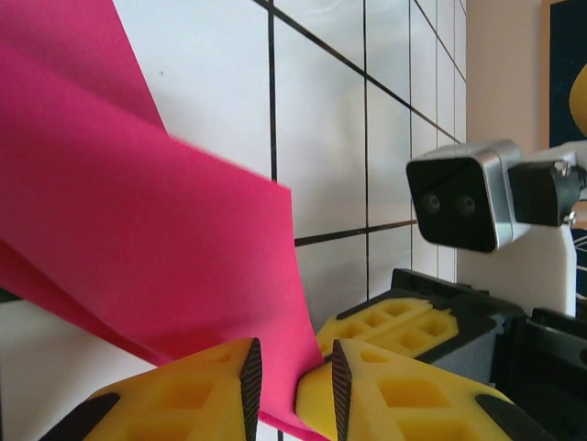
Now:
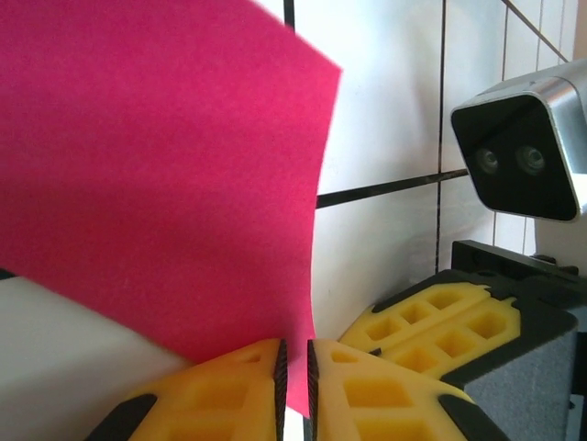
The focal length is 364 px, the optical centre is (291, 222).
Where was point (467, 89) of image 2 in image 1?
[384, 165]
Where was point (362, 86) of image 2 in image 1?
[313, 167]
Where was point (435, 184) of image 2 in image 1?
[363, 234]
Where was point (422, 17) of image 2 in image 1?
[351, 121]
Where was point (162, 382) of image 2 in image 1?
on the gripper
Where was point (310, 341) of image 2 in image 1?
on the gripper
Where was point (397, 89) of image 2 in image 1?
[336, 168]
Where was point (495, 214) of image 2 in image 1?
[412, 260]
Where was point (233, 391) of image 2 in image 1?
on the gripper
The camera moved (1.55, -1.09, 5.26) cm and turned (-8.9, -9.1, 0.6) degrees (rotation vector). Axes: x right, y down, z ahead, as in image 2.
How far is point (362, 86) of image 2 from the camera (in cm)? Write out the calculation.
Same point in image 1: (313, 167)
Lens distortion: small
Without the rotation = (313, 167) rotated by (8.9, 9.1, -0.6) degrees = (373, 105)
Shift in y = 105 − 86 = 19 px
Pixels from centre = 105 − 222 = -117 px
Depth = (focal length × move down − pixels from centre × move ahead) ÷ shift = (364 × (-1.09) − (-117) × 5.26) ÷ 19 = (-396.76 − (-615.42)) ÷ 19 = 218.66 ÷ 19 = 11.5 cm
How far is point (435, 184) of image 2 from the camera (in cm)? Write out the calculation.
Same point in image 1: (363, 234)
Lens distortion: small
Without the rotation = (363, 234) rotated by (8.9, 9.1, -0.6) degrees = (426, 175)
Shift in x = 426 − 435 = -9 px, too small to triangulate
Depth ≈ 16.9 cm
